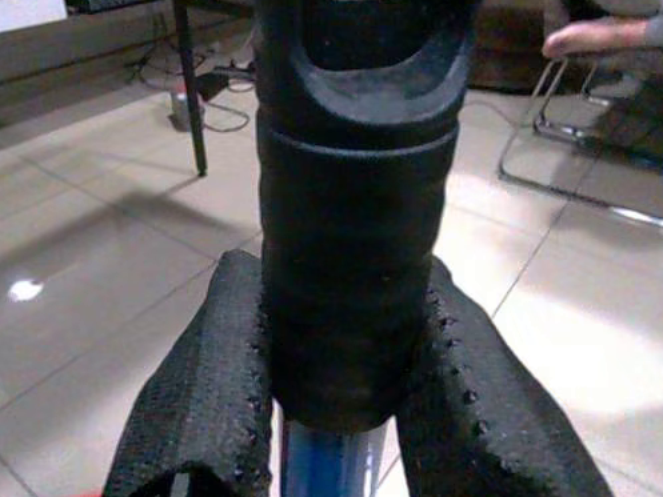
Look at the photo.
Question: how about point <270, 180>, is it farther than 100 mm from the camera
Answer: nope

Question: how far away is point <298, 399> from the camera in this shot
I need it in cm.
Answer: 8.1 cm

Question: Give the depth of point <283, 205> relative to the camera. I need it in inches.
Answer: 2.5 in

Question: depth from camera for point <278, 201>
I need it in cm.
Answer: 6.5 cm

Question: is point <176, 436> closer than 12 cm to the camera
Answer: yep

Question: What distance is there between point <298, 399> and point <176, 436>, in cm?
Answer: 2.8 cm

